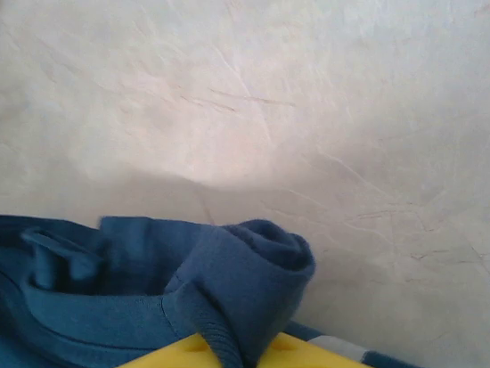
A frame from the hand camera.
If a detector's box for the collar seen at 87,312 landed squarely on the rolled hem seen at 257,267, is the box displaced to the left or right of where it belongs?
Right.
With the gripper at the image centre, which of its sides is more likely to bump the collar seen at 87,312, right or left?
Left.
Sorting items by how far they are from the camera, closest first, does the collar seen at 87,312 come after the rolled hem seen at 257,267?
Yes.
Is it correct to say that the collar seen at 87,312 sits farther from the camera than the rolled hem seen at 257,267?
Yes.
